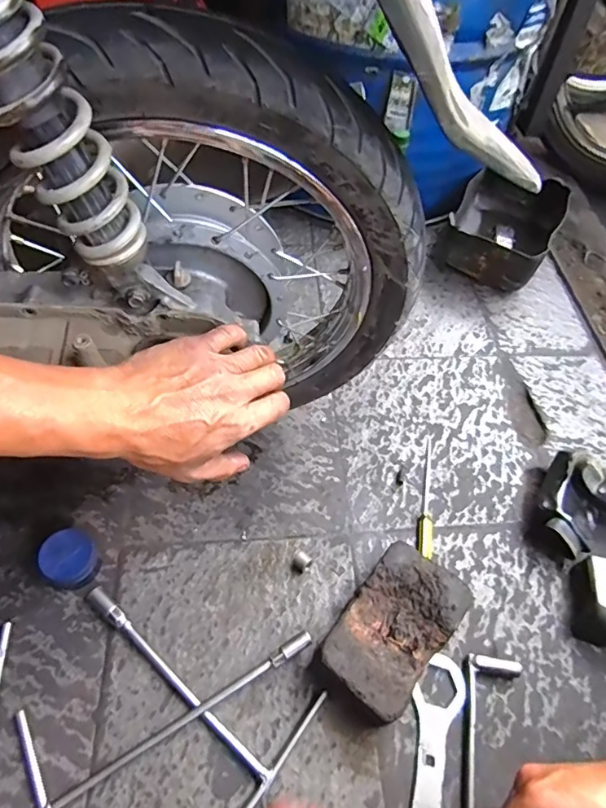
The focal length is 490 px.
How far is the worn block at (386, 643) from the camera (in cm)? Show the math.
Endpoints: (439, 564), (353, 697)
Physical span ≈ 18.5 cm
Span in pixels = sqrt((439 - 353)^2 + (697 - 564)^2) = 158 px
Distance from the camera = focal length * physical span / span in pixels = 490 * 18.5 / 158 = 57.4 cm
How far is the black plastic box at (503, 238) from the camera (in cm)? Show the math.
Endpoints: (549, 178), (495, 289)
Physical span ≈ 24.6 cm
Span in pixels = sqrt((549 - 495)^2 + (289 - 178)^2) = 123 px
Distance from the camera = focal length * physical span / span in pixels = 490 * 24.6 / 123 = 98.0 cm
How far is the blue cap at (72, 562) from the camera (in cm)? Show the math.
Endpoints: (36, 560), (100, 560)
Physical span ≈ 7.7 cm
Span in pixels = 100 - 36 = 64 px
Distance from the camera = focal length * physical span / span in pixels = 490 * 7.7 / 64 = 59.0 cm
